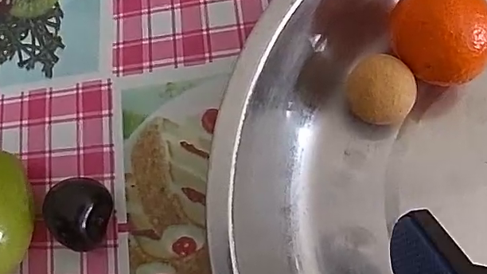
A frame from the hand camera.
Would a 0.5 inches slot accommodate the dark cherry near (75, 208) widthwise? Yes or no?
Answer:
No
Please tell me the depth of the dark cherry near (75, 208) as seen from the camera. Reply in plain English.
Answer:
The distance from the camera to the dark cherry near (75, 208) is 6.5 inches.
